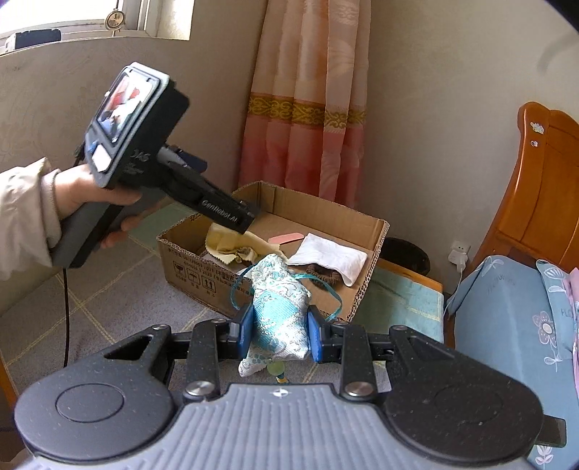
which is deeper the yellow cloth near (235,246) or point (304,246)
Point (304,246).
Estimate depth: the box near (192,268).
30.7 cm.
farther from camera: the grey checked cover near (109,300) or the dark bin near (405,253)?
The dark bin.
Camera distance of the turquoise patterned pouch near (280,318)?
12.5 cm.
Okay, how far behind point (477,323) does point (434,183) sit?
26.9 cm.
